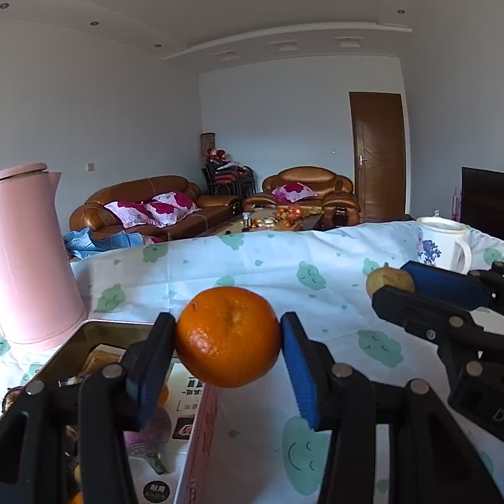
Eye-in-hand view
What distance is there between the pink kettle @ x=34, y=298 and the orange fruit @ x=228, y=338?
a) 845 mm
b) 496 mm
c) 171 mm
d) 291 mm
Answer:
d)
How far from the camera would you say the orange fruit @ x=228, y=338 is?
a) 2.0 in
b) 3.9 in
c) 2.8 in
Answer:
b)
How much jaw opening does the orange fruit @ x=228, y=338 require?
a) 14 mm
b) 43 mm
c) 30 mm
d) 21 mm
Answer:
b)
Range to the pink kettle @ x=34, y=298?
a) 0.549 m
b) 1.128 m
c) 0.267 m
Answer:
c)
